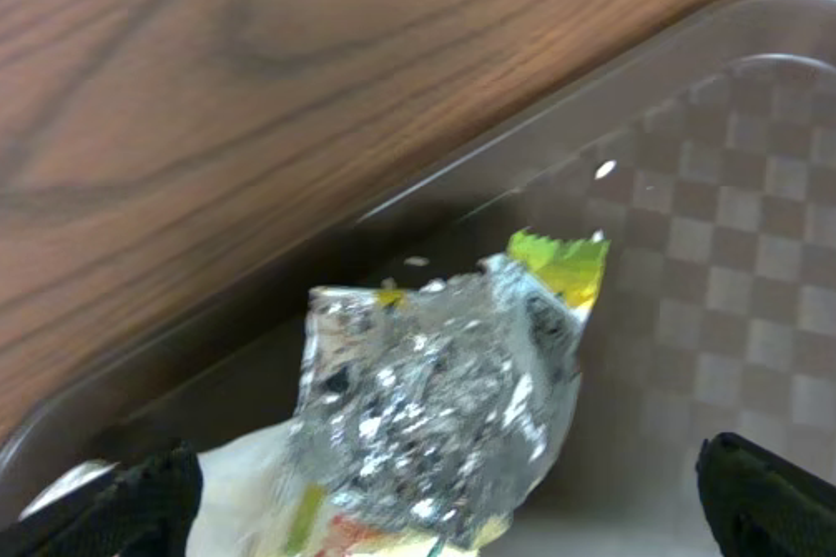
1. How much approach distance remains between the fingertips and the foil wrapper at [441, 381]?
About 1.8 centimetres along the axis.
